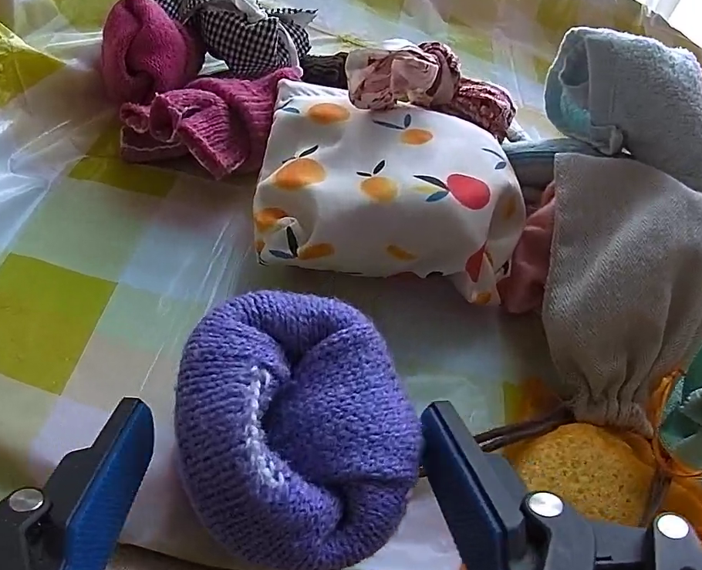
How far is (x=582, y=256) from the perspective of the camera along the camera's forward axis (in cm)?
18.8

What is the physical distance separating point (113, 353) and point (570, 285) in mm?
184

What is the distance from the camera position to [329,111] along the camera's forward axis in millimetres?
196

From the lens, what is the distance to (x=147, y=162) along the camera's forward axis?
0.23 m

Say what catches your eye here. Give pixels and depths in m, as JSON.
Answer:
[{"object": "pale blue cloth", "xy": [640, 89], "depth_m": 0.174}, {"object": "worktop", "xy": [22, 305], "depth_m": 0.155}]

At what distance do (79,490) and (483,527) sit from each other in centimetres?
7.5

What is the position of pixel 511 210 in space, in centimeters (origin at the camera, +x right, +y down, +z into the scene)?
(7.2, -3.3, 20.2)

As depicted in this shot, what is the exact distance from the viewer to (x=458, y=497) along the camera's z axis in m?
0.09

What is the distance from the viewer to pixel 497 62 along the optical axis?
465 mm

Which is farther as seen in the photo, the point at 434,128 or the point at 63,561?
the point at 434,128

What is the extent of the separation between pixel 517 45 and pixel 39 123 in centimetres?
50.7

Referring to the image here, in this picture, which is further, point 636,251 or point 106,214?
point 106,214

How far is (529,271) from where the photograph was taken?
8.42 inches

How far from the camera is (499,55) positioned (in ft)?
1.55

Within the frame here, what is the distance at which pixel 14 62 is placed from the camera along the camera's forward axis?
0.18 metres

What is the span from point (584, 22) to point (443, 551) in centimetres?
60.9

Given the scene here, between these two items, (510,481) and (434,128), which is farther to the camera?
(434,128)

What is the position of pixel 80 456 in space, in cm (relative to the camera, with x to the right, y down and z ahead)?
(-5.4, 3.5, 8.1)
